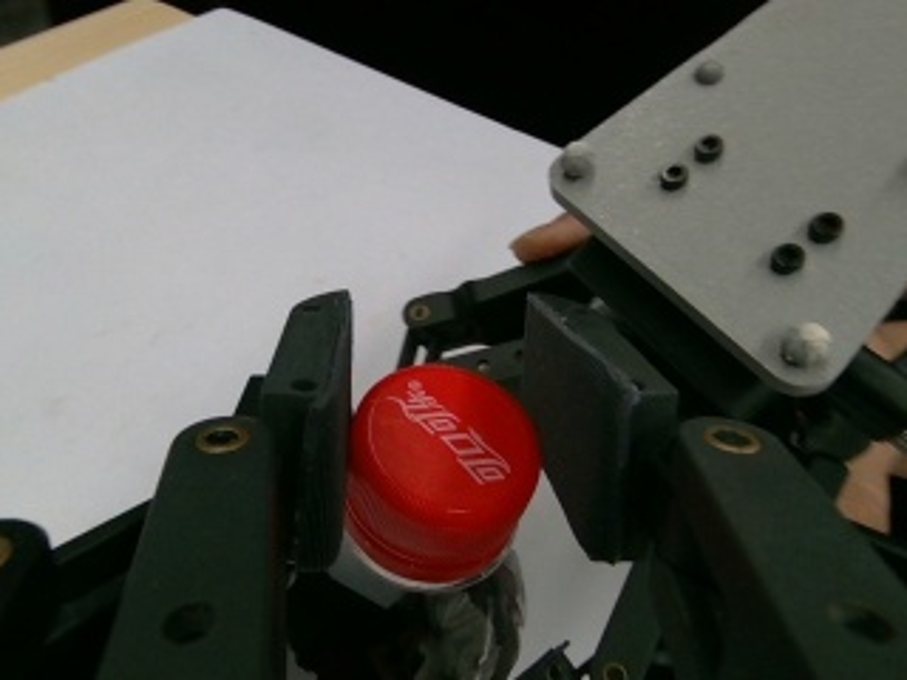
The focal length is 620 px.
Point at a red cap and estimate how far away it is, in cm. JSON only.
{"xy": [440, 474], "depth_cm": 9.4}
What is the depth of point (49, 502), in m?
0.261
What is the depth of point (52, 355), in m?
0.304
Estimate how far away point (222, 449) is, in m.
0.071
